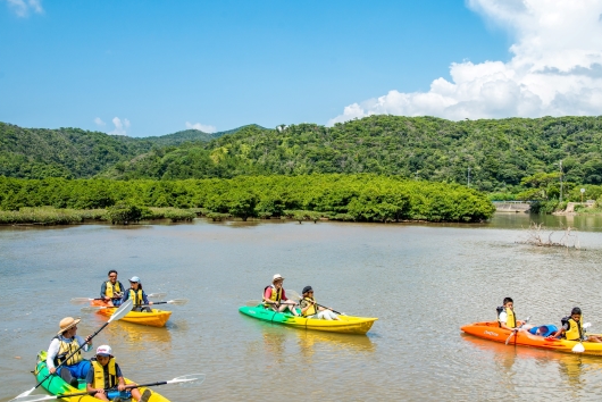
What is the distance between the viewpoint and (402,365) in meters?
13.4

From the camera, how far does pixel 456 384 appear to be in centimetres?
1219

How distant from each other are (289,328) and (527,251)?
23.0 m

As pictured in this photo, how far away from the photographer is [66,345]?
1122 cm

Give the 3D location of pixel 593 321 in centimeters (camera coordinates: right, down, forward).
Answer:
(871, 361, 1776)

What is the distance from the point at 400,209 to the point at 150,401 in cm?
5434

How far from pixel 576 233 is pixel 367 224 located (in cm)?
1960

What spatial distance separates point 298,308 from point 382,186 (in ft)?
173

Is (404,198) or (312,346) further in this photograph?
(404,198)

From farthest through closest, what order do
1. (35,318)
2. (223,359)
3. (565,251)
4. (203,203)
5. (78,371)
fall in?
(203,203)
(565,251)
(35,318)
(223,359)
(78,371)

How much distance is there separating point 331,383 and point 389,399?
56.0 inches

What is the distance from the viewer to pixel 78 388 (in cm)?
1084

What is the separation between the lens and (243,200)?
207 feet

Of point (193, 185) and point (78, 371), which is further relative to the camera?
point (193, 185)

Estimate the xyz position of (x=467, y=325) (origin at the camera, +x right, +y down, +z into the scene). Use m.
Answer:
(4.54, 3.39, 16.43)

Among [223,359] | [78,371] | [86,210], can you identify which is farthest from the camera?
[86,210]

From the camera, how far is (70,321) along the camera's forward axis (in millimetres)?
11096

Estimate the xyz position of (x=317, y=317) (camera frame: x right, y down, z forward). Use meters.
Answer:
(0.45, 3.17, 16.62)

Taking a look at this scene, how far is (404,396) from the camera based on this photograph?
1146 cm

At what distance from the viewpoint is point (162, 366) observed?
13360 millimetres

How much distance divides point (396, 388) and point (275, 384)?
2.41 meters

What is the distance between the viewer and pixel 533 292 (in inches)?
870

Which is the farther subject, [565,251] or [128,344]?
[565,251]
